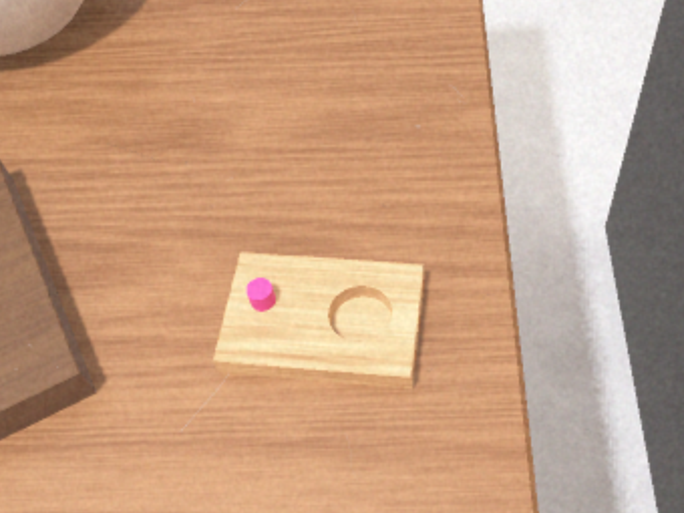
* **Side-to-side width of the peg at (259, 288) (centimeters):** 1 cm
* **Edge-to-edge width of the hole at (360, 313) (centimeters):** 2 cm
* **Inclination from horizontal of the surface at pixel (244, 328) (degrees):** 0 degrees
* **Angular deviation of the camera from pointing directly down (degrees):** 34 degrees
